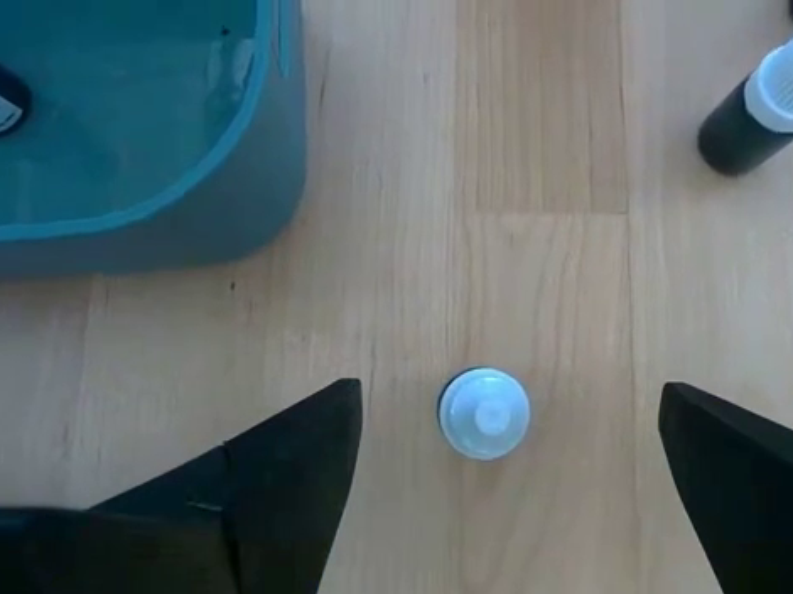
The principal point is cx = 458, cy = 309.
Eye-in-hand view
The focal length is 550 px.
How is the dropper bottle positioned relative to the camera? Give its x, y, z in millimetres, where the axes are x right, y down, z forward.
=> (69, -45, 117)
